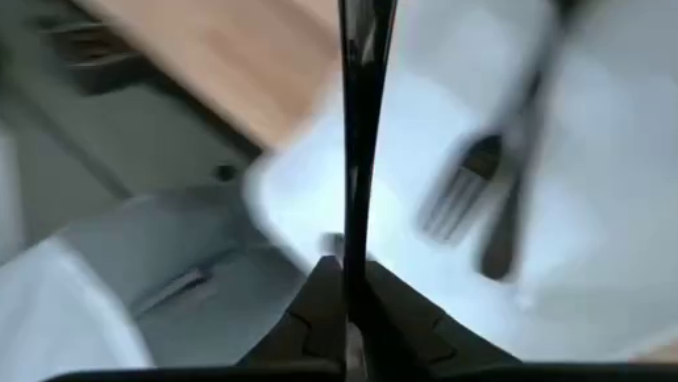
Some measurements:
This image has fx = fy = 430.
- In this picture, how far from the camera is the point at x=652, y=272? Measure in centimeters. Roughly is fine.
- 20 cm
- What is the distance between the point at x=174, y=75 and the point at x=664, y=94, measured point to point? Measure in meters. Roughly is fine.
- 0.30 m
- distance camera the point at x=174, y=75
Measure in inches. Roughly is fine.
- 13 in
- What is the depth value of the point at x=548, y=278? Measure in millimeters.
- 226 mm
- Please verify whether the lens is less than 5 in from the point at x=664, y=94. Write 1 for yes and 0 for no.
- 0
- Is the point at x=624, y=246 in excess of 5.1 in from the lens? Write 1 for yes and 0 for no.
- 1
